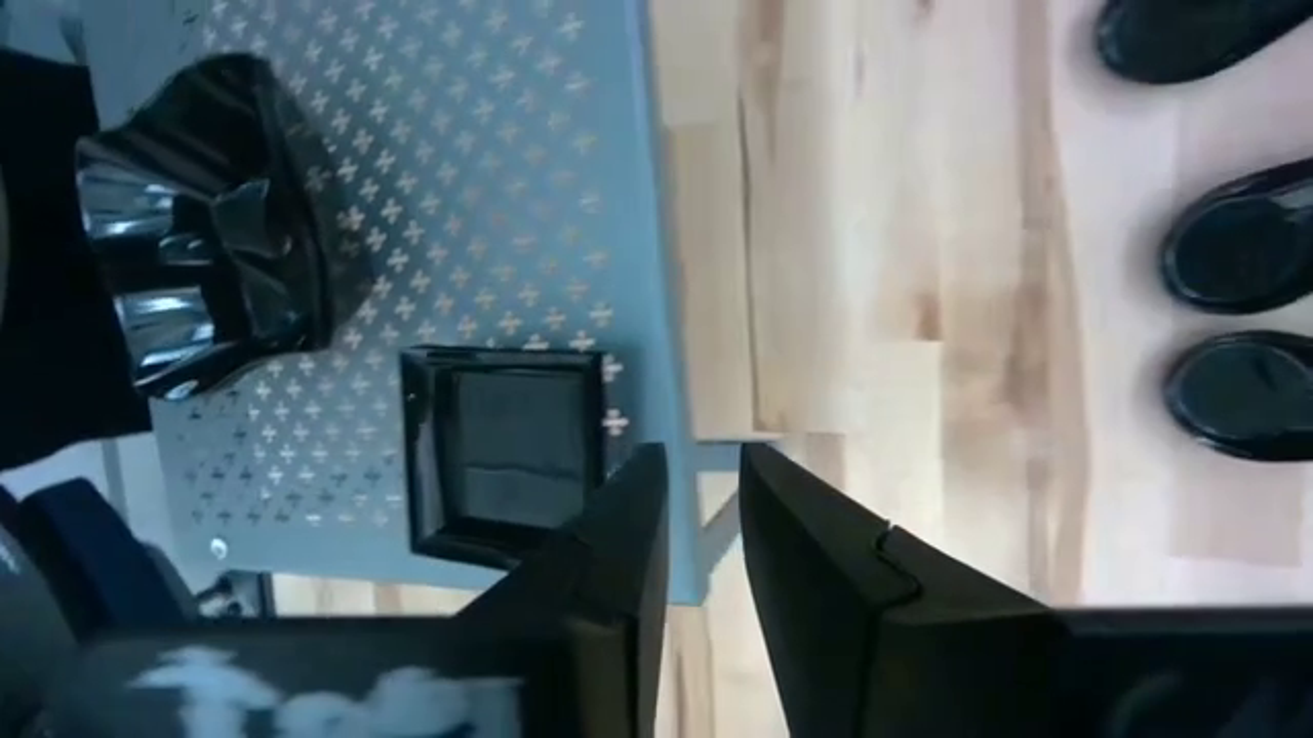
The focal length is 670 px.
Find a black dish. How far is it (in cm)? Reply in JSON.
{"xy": [1238, 244], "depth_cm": 24.9}
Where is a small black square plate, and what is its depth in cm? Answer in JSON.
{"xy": [499, 406], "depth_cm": 19.7}
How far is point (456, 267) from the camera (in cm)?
20.9
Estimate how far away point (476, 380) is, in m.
0.20
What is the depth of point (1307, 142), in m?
0.25
